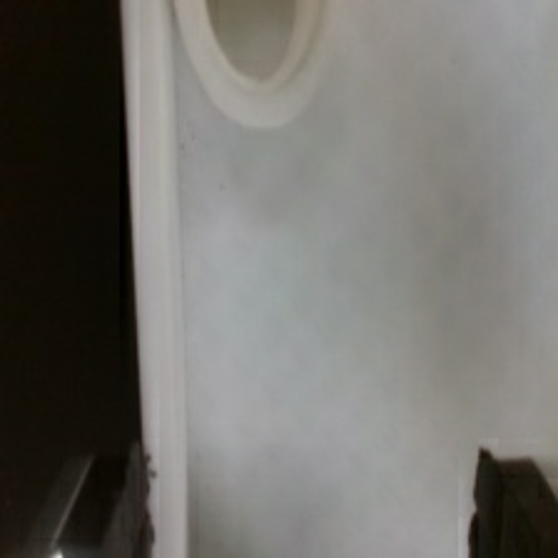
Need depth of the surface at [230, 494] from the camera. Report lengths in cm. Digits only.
12.3
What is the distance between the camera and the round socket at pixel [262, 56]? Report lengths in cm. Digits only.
10.7
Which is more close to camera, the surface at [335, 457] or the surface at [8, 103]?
surface at [8, 103]
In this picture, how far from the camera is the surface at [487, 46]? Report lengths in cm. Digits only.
11.6
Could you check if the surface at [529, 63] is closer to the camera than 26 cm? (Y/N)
Y
